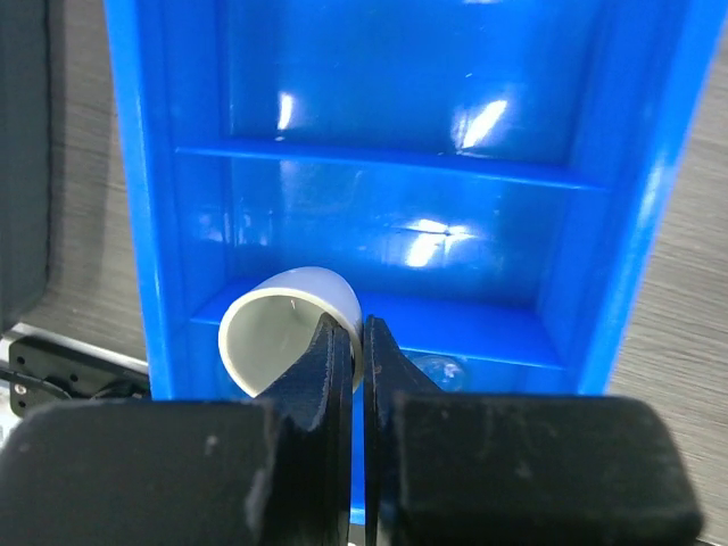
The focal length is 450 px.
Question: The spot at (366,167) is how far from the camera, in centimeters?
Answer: 24.0 cm

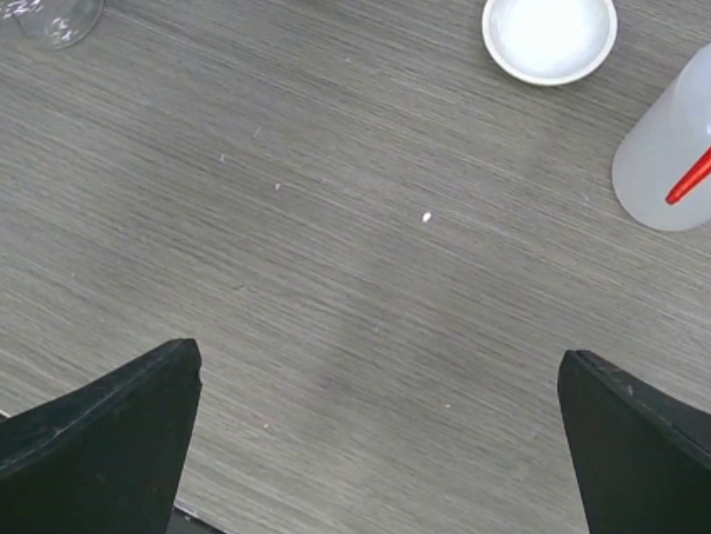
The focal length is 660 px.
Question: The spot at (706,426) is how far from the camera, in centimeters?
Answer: 9.3 cm

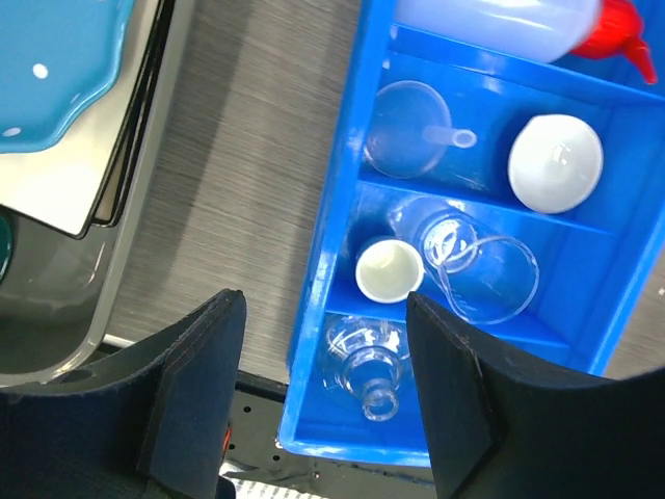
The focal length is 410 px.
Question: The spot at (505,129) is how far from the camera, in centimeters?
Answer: 28.9 cm

